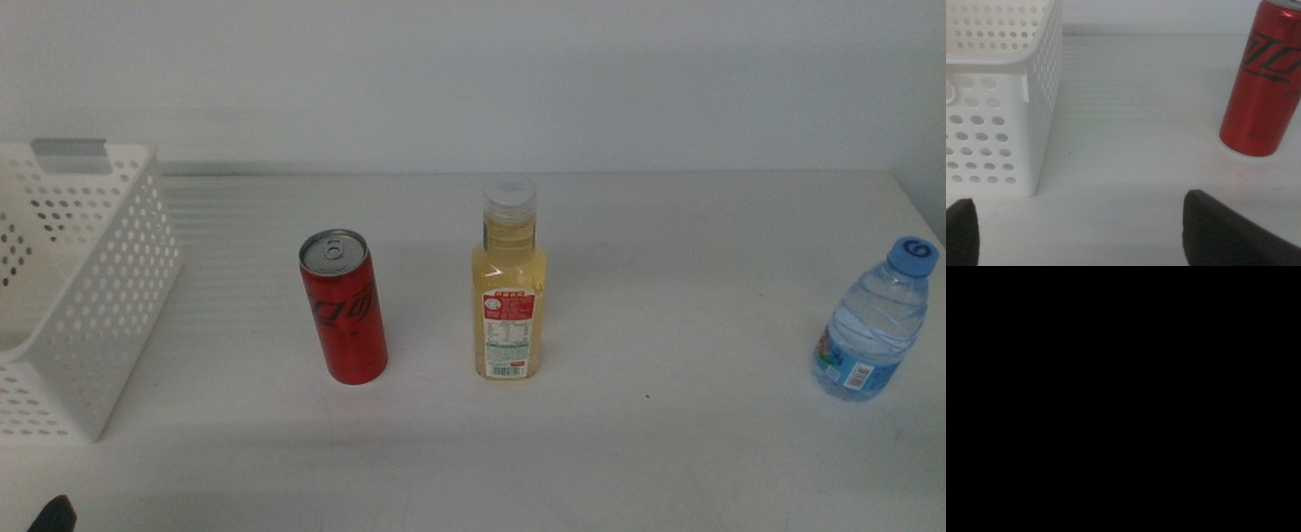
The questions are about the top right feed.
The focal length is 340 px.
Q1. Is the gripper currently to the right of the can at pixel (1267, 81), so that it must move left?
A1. No.

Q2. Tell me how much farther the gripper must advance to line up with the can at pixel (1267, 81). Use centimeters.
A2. 17.1 centimeters.

